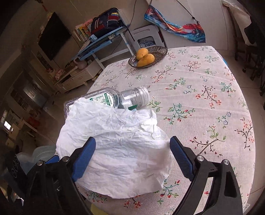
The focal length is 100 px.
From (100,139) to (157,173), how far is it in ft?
0.27

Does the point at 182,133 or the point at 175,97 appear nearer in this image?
the point at 182,133

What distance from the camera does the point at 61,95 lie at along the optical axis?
8.113 ft

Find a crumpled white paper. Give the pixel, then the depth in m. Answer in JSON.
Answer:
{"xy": [119, 154], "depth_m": 0.116}

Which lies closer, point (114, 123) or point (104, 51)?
point (114, 123)

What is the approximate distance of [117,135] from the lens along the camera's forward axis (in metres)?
0.12

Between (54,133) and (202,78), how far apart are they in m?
1.97

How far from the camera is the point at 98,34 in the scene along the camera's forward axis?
790 mm

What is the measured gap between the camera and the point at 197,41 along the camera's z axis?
68.5 cm

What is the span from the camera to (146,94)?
0.617ft

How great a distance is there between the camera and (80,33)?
101.0 cm

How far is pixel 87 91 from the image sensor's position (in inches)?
60.29

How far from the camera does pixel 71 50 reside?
4.907ft

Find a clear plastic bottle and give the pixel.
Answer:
(109, 99)

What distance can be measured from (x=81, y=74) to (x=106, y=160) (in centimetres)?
173.4

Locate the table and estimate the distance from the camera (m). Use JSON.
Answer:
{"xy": [207, 99], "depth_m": 0.149}

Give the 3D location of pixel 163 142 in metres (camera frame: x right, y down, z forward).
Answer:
(0.037, 0.037, 0.111)

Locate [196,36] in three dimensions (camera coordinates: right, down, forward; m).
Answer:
(0.633, -0.736, 0.645)

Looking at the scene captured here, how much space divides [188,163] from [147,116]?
3.13 inches

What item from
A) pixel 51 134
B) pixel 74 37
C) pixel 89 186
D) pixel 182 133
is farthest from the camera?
pixel 51 134
